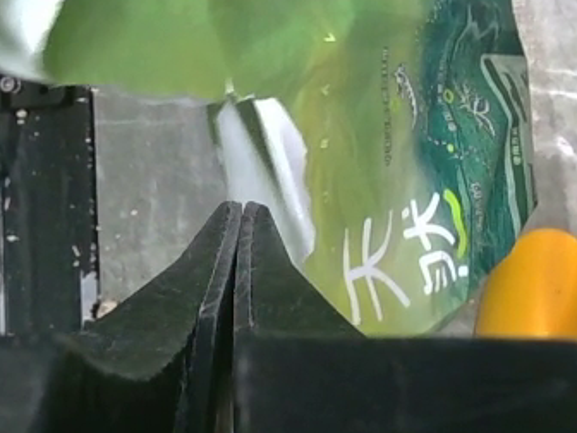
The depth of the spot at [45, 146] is 16.2 in.
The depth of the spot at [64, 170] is 16.1 in.
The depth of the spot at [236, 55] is 5.7 in.
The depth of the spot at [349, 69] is 7.2 in.
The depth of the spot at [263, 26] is 6.1 in.
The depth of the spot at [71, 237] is 16.2 in.
